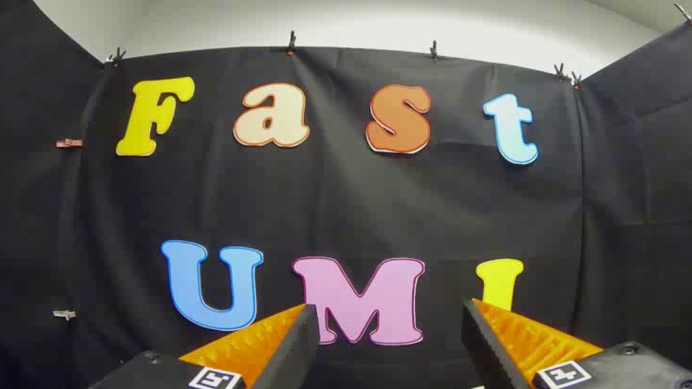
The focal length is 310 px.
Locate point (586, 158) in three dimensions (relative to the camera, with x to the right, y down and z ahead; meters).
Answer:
(0.899, -0.139, 0.914)

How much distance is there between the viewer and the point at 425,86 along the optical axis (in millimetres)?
981

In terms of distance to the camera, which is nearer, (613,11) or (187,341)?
(187,341)

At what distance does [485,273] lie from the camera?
32.33 inches

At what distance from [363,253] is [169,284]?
1.963 ft

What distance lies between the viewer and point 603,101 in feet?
2.880

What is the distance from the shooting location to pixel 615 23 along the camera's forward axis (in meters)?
1.775

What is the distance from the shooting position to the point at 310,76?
0.985 metres

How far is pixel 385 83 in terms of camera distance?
974 millimetres

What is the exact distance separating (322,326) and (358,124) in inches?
27.09

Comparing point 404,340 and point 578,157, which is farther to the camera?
point 578,157

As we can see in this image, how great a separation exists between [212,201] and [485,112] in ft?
3.099

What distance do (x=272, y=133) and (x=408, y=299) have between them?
2.239 feet

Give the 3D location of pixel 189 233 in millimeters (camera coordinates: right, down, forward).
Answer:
(-467, 139, 836)

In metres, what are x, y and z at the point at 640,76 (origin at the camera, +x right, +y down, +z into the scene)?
(1.116, -0.508, 0.700)

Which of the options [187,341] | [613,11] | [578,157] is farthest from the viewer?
[613,11]

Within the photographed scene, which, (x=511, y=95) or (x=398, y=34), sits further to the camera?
(x=398, y=34)

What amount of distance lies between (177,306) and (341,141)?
769mm

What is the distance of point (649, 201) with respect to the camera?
64.9 centimetres

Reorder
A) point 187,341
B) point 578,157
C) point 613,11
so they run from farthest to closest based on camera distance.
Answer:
point 613,11 → point 578,157 → point 187,341

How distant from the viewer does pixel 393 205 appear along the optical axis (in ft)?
2.852

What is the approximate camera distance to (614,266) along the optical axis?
720 millimetres

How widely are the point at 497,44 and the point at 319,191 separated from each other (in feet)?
5.109
